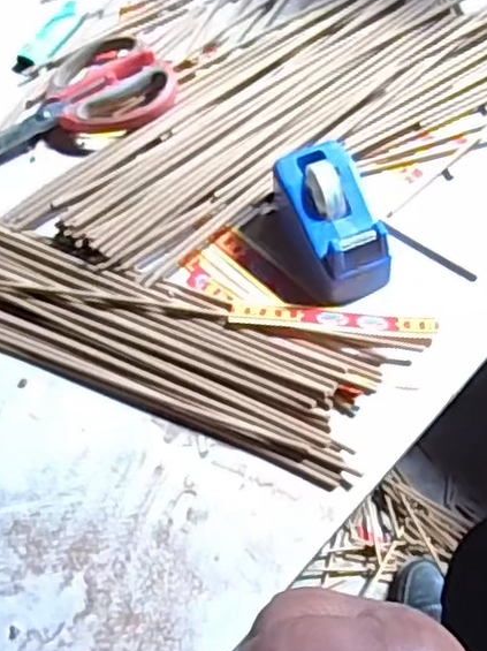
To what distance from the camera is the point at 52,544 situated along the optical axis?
450 mm

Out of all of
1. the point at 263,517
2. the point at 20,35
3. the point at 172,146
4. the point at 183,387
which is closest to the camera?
the point at 263,517

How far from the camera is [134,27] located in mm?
694

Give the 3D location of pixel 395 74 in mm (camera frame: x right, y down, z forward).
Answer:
(119, -192, 609)

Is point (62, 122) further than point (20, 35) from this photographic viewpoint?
No

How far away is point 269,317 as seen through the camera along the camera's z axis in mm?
507

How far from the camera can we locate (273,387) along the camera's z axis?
0.480 metres

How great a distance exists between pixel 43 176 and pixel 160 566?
1.067 ft

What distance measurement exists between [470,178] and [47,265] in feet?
1.033

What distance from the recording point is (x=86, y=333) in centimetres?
51.7

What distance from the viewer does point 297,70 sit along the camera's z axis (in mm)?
621

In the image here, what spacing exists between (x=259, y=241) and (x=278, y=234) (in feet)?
0.047

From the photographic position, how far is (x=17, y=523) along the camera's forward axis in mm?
460

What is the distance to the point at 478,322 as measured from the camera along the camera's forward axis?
50.3cm

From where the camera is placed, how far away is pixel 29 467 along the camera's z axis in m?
0.480

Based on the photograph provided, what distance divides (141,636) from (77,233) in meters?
0.277

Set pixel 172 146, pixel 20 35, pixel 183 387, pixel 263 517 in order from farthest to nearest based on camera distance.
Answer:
1. pixel 20 35
2. pixel 172 146
3. pixel 183 387
4. pixel 263 517

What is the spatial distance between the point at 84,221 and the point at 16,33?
24.2cm

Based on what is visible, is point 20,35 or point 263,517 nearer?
point 263,517

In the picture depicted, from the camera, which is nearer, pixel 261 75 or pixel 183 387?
pixel 183 387

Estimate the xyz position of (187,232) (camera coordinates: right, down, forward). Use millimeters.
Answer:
(-40, -65, 561)

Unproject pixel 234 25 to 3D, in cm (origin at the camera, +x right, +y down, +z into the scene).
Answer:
(-0.6, -25.2, 68.5)

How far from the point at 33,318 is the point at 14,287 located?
32 millimetres
